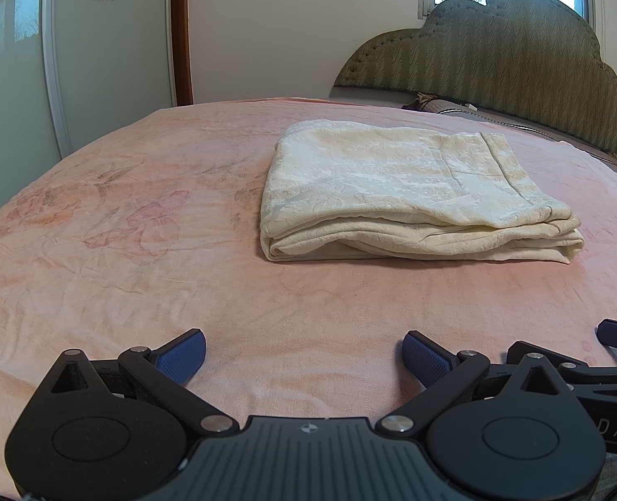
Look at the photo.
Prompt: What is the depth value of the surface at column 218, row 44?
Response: 121.2 centimetres, roughly.

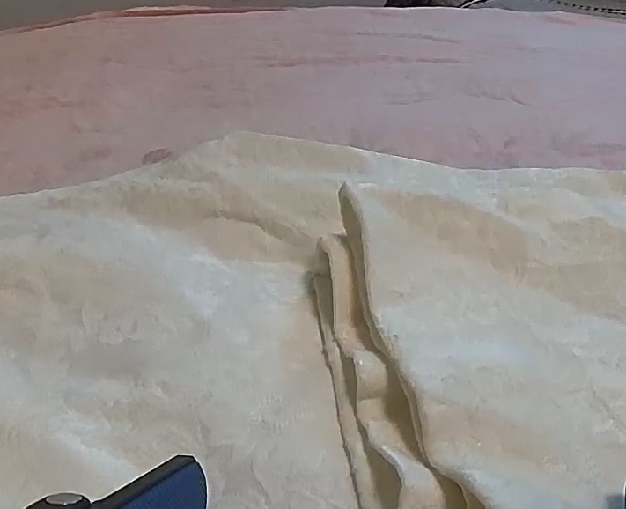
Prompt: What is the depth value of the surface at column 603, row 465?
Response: 15.2 centimetres, roughly.

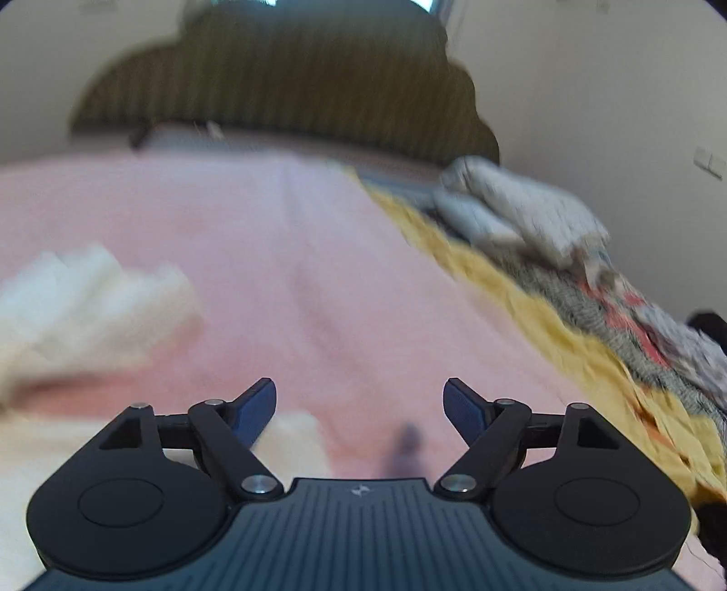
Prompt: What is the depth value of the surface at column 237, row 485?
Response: 5.6 centimetres, roughly.

